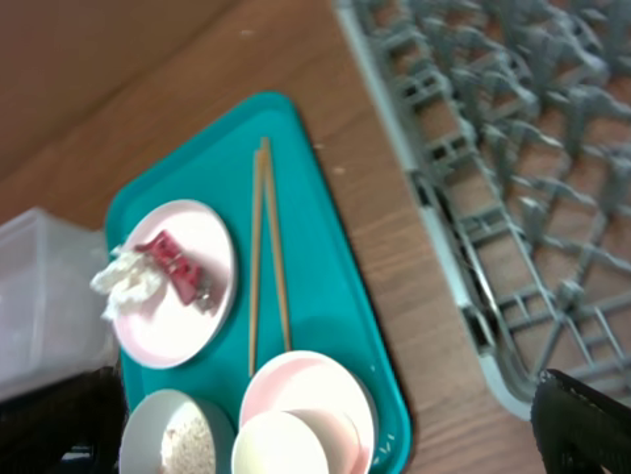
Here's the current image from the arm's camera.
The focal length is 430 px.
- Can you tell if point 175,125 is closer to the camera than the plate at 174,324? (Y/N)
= N
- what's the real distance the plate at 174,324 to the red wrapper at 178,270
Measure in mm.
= 62
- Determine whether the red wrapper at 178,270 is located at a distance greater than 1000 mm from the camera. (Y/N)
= N
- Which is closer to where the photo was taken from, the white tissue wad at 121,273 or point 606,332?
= point 606,332
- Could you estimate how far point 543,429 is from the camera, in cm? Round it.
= 9
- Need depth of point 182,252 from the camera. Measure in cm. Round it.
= 49
